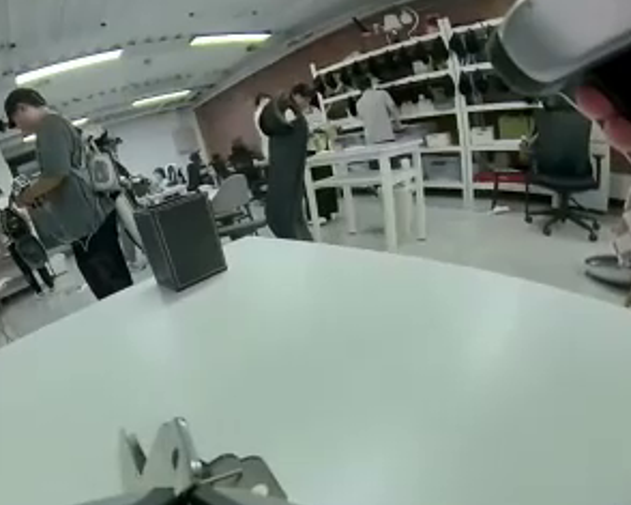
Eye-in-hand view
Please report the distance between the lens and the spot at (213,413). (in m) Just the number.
0.191
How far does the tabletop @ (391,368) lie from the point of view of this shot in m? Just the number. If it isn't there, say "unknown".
0.226
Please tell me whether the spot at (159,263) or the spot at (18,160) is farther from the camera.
spot at (18,160)
